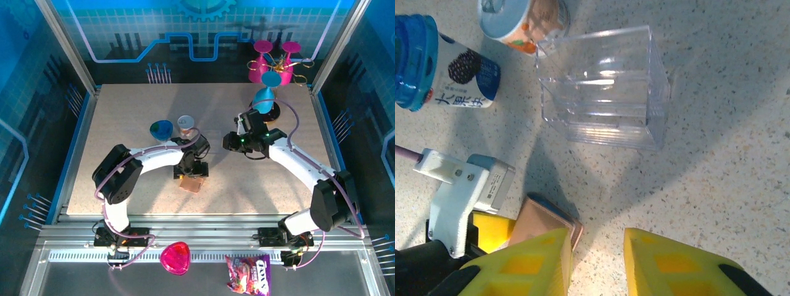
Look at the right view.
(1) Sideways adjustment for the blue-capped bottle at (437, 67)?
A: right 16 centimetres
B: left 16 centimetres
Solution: B
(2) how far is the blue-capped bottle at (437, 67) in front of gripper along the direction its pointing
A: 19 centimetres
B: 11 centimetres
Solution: A
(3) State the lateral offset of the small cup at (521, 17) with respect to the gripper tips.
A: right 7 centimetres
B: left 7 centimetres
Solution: B
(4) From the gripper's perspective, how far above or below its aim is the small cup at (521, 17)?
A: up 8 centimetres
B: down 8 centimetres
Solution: A
